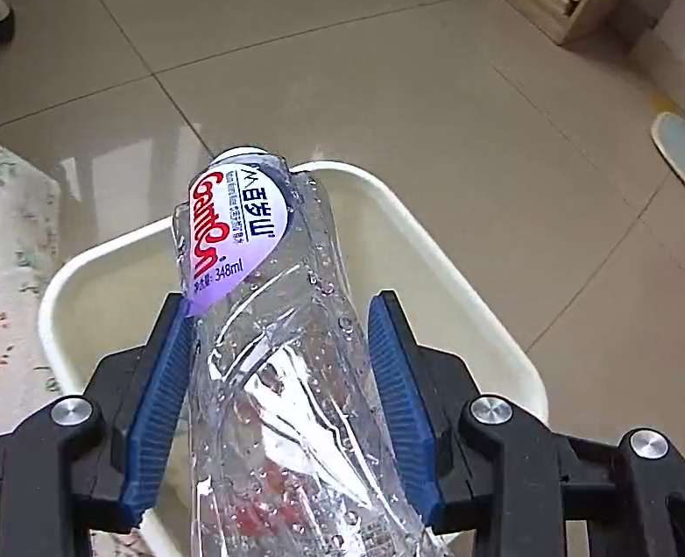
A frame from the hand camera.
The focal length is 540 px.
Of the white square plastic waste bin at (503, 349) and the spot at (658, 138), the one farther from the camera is the spot at (658, 138).
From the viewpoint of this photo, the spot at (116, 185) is fifty-eight centimetres away.
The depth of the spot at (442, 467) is eight centimetres.
